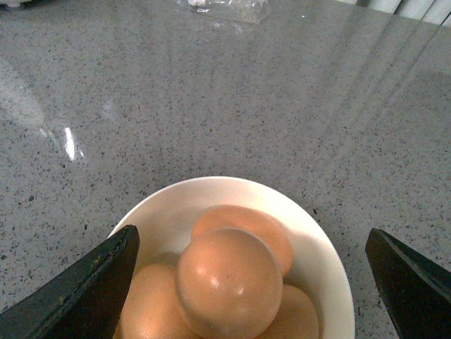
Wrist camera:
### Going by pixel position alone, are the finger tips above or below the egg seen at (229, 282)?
Above

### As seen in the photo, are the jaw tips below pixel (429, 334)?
No

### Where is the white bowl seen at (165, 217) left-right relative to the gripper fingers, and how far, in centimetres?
Left 4.0 cm

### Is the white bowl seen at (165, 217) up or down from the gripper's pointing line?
Down

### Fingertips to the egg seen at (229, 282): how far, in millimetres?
17 mm

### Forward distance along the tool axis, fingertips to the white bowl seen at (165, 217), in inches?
1.7 in

